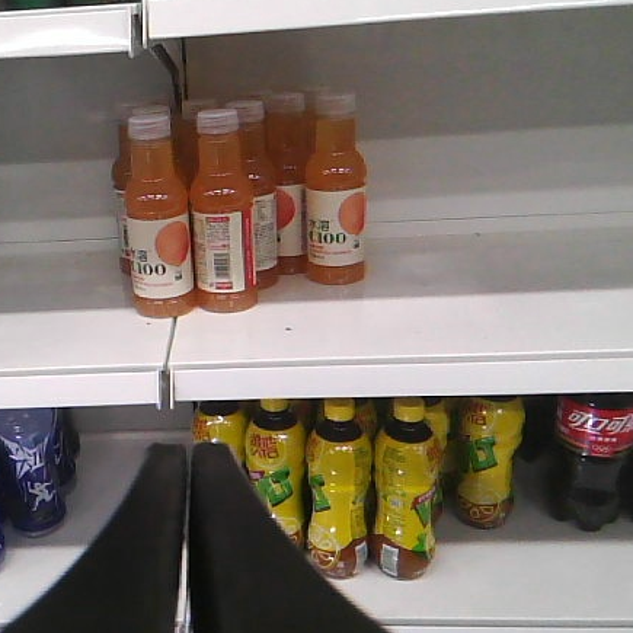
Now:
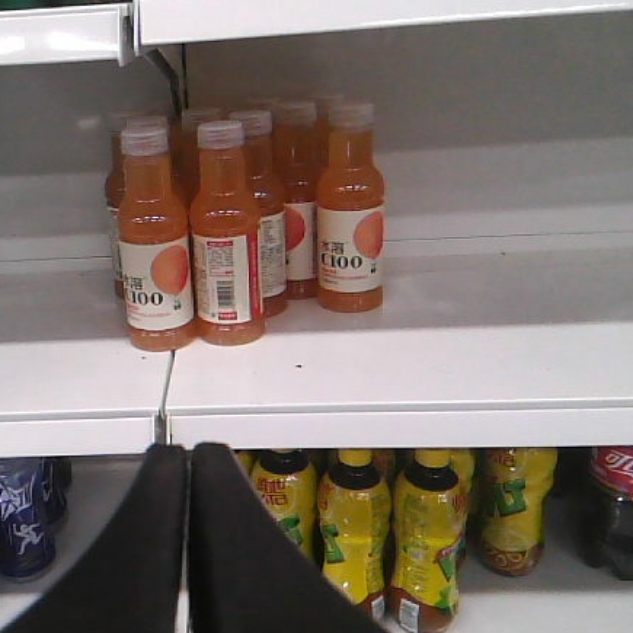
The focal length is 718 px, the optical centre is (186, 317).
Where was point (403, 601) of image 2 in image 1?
[384, 546]
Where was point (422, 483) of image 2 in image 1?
[400, 437]
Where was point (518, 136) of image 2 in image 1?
[492, 124]
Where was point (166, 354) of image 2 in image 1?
[169, 320]
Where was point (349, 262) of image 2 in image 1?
[335, 238]
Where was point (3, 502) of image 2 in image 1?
[19, 461]
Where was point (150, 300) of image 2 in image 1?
[154, 271]
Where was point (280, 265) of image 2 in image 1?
[272, 242]
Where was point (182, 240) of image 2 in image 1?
[183, 217]
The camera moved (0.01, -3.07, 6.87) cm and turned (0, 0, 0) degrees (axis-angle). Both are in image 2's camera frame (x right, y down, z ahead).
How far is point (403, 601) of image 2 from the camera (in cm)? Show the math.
In image 1: (384, 546)
Lens distortion: small
Without the rotation = (384, 546) rotated by (0, 0, 0) degrees = (384, 546)
Disparity in y = 546 - 601 = -55 px
Pixels from centre = 546 - 317 = 229 px
Depth = (focal length × move down - pixels from centre × move ahead) / disparity = (718 × (-3.07) - 229 × 6.87) / (-55) = (-2204.26 - 1573.23) / (-55) = -3777.49 / (-55) = 68.7 cm
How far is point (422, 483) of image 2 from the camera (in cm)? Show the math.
In image 1: (400, 437)
Lens distortion: small
Without the rotation = (400, 437) rotated by (0, 0, 0) degrees = (400, 437)
Disparity in y = 437 - 483 = -46 px
Pixels from centre = 437 - 317 = 120 px
Depth = (focal length × move down - pixels from centre × move ahead) / disparity = (718 × (-3.07) - 120 × 6.87) / (-46) = (-2204.26 - 824.4) / (-46) = -3028.66 / (-46) = 65.8 cm
